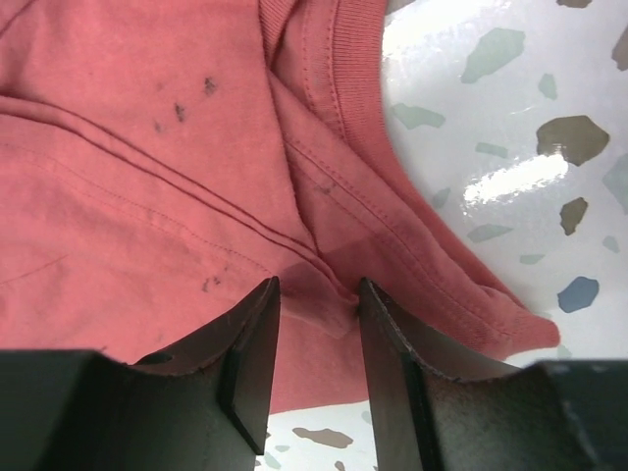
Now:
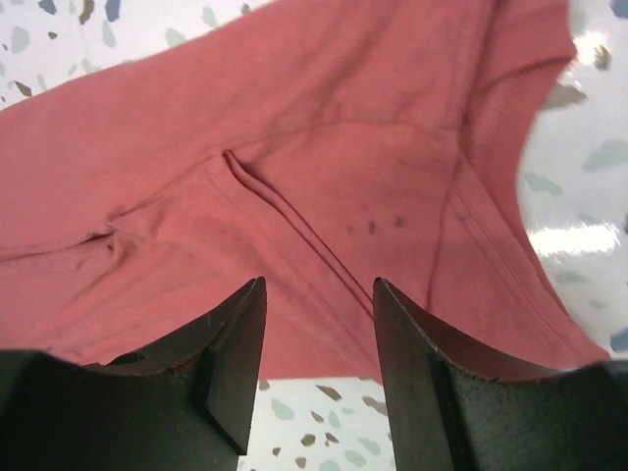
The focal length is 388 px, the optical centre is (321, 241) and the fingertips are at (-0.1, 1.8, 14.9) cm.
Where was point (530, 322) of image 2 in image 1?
[439, 304]
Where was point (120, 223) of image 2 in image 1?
out of view
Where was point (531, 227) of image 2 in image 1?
[417, 174]
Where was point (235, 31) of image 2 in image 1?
out of view
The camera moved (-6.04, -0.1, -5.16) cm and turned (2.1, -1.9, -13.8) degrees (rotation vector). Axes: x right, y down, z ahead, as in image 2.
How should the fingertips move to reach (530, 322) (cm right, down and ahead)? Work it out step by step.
Match in image 1: (439, 304)
Lens distortion: small
Corrected for the turn = (439, 304) rotated by (-2.1, 1.9, 13.8) degrees = (434, 348)
Disparity in x = 434 - 530 = -96 px
Pixels from centre = 434 - 321 = 113 px
Depth = (focal length * move right - pixels from centre * move ahead) / disparity = (388 * (-6.04) - 113 * (-5.16)) / (-96) = (-2343.52 - (-583.08)) / (-96) = -1760.44 / (-96) = 18.3 cm
Right of the camera ~ 10.0 cm
Down from the camera ~ 3.9 cm
From the fingertips = (right, down, depth) - fingertips = (10.0, 3.9, 18.3) - (-0.1, 1.8, 14.9) = (10.1, 2.1, 3.4) cm
Between the fingers? no
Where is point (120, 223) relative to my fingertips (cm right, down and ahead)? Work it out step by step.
Match in image 1: out of view, so can't triangulate
Depth by eye ~ 26.1 cm
Right of the camera ~ -13.7 cm
Down from the camera ~ -1.2 cm
From the fingertips = (right, down, depth) - fingertips = (-13.7, -1.2, 26.1) - (-0.1, 1.8, 14.9) = (-13.6, -3.0, 11.2) cm
Between the fingers? no
